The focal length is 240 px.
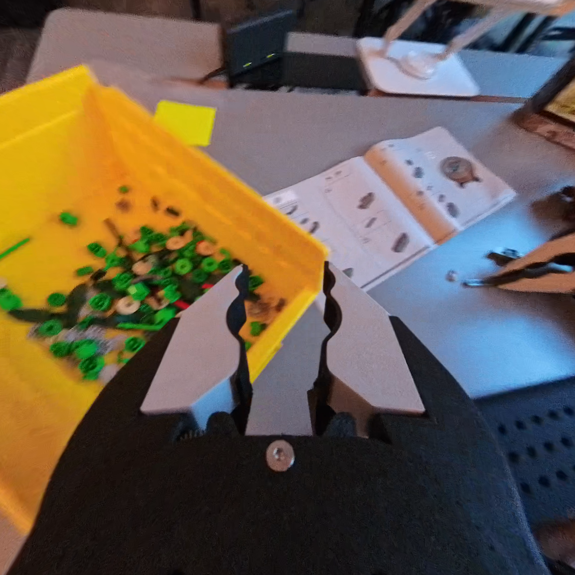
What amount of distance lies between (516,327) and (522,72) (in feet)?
2.07

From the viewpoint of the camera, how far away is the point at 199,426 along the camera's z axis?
0.07 metres

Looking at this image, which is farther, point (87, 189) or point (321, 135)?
point (321, 135)

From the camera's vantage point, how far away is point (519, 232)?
14.27 inches

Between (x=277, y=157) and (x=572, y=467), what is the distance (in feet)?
1.55

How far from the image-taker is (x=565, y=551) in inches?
9.38

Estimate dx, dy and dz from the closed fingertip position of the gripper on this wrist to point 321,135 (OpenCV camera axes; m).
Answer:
(0.054, -0.224, 0.225)

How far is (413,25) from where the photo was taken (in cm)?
188.1

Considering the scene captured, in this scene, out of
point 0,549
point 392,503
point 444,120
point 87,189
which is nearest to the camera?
point 392,503

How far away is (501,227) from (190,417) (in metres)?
0.47

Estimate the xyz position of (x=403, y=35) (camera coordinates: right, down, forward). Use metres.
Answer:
(0.858, -1.869, 1.787)

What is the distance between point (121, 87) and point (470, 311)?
572 mm

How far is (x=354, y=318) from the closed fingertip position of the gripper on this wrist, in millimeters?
71

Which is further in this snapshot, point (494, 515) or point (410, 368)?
point (410, 368)

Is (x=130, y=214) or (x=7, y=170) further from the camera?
(x=130, y=214)

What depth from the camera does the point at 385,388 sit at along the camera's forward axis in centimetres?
6.7

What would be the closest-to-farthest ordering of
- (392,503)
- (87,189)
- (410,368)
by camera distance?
1. (392,503)
2. (410,368)
3. (87,189)

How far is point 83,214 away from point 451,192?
1.603 feet

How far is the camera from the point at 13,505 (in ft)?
0.37

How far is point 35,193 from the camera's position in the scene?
23.8 cm

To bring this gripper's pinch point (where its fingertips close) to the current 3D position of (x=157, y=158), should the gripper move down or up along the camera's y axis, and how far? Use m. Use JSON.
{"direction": "up", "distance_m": 0.113}

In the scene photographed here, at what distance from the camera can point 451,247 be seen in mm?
335

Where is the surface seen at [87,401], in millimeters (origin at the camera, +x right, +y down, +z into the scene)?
(-170, 96, 205)

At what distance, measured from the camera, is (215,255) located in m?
0.28

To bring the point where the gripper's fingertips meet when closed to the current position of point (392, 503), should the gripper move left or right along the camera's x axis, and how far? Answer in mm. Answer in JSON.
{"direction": "right", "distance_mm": 19}

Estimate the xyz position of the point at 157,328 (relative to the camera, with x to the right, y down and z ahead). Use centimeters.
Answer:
(-12.3, 3.8, 22.7)

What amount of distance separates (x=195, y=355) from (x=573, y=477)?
36.8 centimetres
